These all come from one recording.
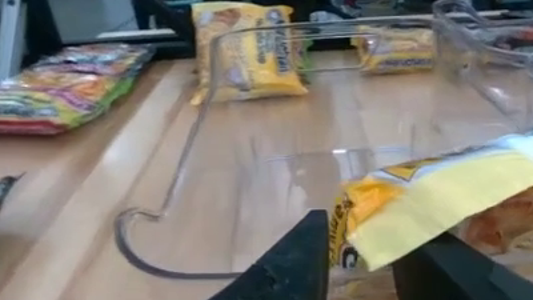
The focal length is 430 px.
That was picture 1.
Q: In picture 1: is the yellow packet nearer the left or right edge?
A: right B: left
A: A: right
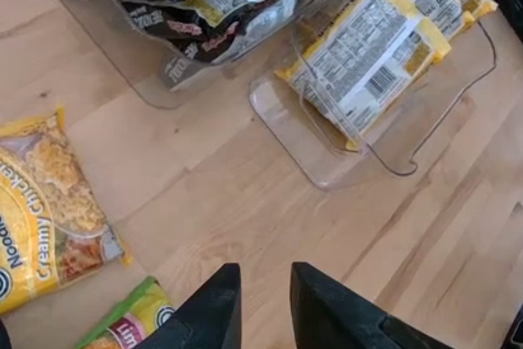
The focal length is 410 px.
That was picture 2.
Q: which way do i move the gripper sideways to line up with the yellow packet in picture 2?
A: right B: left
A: B: left
